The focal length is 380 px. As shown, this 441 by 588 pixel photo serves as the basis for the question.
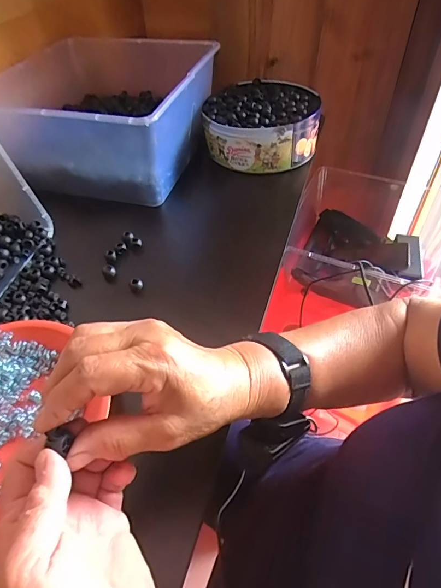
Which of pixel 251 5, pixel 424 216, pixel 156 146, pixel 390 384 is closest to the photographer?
pixel 390 384

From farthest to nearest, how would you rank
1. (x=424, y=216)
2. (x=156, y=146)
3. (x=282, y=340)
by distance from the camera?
1. (x=424, y=216)
2. (x=156, y=146)
3. (x=282, y=340)

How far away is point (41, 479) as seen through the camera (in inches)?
8.00

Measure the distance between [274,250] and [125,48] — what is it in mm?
479

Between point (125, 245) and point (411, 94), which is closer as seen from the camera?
point (125, 245)

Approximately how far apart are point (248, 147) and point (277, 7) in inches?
12.46

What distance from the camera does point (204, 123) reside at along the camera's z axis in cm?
59.6

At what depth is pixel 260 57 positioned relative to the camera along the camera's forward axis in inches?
28.45

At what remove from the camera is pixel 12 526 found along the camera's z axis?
0.203 m

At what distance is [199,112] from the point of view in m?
0.598

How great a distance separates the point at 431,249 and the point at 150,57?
2.299ft

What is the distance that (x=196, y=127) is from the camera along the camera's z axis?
612 millimetres

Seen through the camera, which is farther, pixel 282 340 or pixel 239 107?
pixel 239 107

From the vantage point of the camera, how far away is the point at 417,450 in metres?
0.219

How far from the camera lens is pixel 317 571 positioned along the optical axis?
236 millimetres

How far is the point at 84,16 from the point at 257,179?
1.768 ft

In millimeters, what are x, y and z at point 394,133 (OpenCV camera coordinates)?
(490, -452, 1035)

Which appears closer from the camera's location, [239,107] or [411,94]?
[239,107]

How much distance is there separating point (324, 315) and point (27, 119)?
616 mm

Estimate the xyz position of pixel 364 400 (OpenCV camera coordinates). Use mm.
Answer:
(130, 96, 349)

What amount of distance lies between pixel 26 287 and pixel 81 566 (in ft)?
1.088

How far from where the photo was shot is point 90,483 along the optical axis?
0.252 m

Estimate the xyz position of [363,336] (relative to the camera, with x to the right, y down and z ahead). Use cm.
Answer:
(12.6, 3.7, 33.5)
